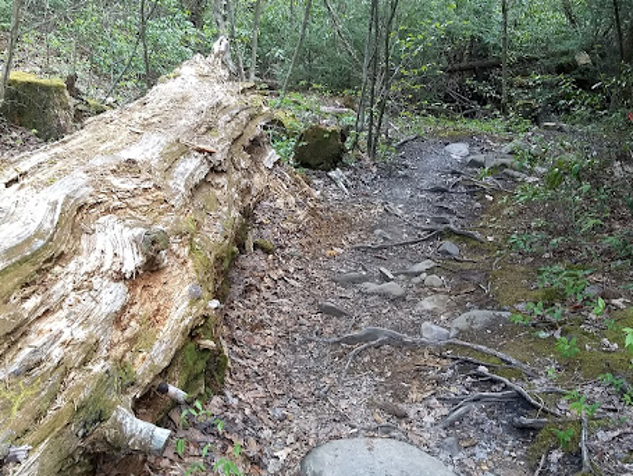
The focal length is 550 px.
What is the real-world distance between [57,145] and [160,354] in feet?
7.49

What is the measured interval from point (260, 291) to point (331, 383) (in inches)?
62.0

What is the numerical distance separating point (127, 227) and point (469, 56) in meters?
14.9

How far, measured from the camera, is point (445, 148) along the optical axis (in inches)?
472

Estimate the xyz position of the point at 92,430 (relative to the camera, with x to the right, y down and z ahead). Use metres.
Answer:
(-1.05, 0.90, 2.56)

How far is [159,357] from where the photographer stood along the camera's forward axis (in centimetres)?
320

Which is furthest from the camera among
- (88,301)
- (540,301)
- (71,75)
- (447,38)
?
(447,38)

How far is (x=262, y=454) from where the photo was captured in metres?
3.61

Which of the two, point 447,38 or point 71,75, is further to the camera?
point 447,38

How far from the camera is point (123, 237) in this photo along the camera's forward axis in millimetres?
3541

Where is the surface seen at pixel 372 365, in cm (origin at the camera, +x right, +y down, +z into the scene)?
(49, 112, 483)

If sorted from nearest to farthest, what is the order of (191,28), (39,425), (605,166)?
(39,425) < (605,166) < (191,28)

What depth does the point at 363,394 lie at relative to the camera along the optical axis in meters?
4.43

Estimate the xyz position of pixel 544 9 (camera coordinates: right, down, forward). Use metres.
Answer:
(6.31, -6.33, 15.04)

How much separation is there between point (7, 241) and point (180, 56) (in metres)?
10.5

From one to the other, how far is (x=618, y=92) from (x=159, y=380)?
27.1ft

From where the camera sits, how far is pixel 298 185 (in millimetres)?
8533

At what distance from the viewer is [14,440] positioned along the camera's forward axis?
7.35 ft

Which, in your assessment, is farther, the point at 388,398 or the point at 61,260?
the point at 388,398

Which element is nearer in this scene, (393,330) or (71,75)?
(393,330)

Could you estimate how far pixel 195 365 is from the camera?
3.74 m

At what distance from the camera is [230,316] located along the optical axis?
513 cm

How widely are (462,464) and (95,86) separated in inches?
450
